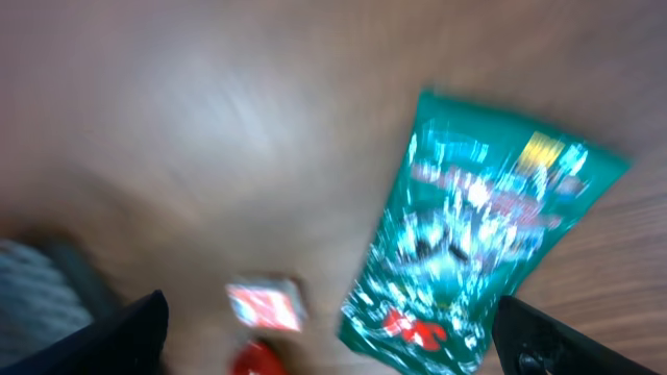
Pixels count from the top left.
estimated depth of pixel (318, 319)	38cm
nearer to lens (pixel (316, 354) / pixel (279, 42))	pixel (279, 42)
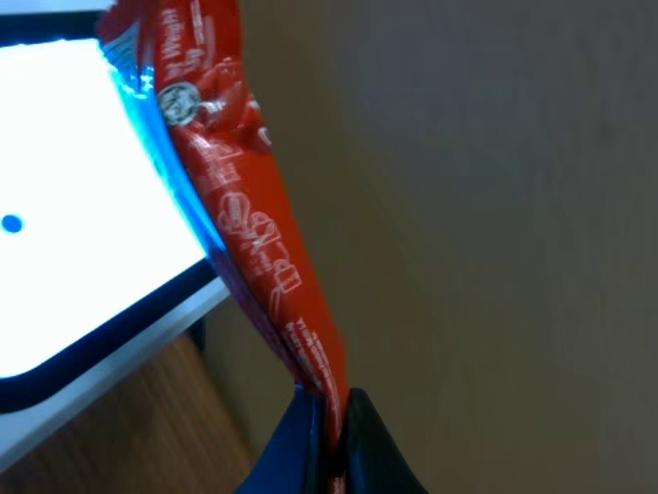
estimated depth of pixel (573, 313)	18cm
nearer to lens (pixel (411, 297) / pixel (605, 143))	pixel (605, 143)
